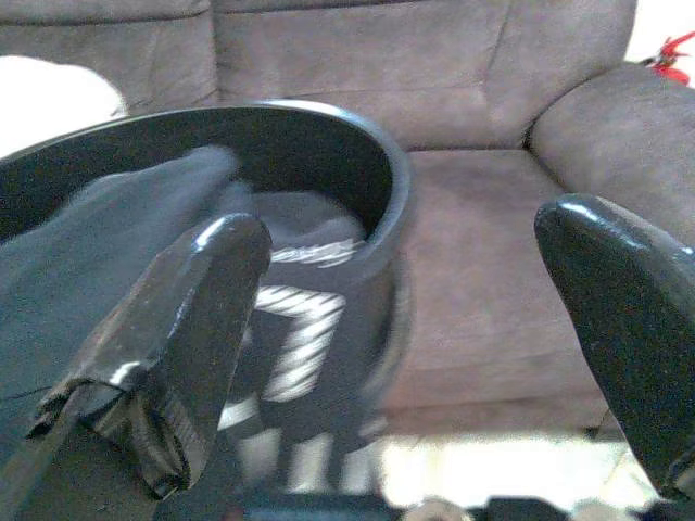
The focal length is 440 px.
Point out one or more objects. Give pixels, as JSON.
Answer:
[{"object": "garment", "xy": [97, 239]}]

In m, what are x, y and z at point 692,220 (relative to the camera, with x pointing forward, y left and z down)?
(0.553, -0.435, -0.041)

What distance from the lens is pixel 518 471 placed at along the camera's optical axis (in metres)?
0.808

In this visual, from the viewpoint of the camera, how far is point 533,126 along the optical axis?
3.034 ft

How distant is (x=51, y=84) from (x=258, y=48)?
15.29 inches

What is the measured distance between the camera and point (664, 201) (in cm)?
59.2

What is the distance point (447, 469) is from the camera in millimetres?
821

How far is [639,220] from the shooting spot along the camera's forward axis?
7.8 cm

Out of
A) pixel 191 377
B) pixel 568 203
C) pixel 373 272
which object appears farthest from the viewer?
pixel 373 272

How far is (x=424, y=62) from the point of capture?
2.896 feet

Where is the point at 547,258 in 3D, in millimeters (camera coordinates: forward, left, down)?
(96, -44, 1)

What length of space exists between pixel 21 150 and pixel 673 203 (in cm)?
72.8

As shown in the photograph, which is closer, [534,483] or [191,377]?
[191,377]

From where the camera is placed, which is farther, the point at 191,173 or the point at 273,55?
the point at 273,55

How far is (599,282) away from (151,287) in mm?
76

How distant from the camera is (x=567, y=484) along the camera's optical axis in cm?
78.5

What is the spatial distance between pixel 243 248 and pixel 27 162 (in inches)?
13.15

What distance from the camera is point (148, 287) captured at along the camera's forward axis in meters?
0.066
